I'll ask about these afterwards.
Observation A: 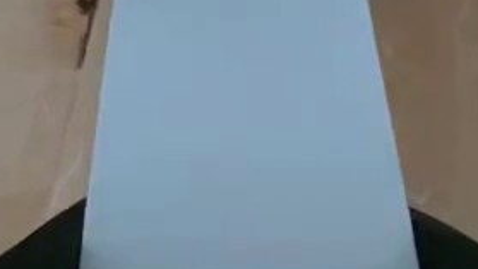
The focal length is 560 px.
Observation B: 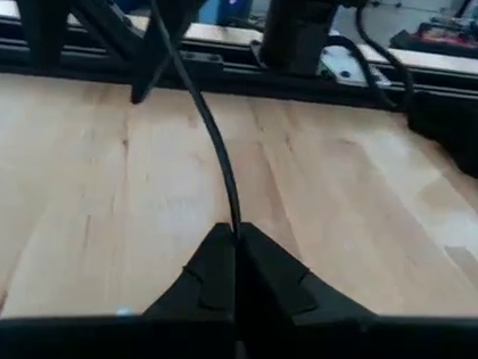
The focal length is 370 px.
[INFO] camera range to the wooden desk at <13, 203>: 16.3 cm
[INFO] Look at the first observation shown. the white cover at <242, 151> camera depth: 8.4 cm
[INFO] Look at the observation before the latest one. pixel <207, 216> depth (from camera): 7.8 cm
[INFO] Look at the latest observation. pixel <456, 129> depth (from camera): 29.7 cm
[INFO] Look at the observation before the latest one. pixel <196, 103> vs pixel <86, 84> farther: Pixel <86, 84>
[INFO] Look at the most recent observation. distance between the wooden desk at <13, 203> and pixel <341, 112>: 24.0 cm
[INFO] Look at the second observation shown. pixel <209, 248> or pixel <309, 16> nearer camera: Pixel <209, 248>
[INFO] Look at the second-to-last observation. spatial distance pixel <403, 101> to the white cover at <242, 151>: 7.7 cm
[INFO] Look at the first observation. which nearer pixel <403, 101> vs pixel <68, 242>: Pixel <68, 242>
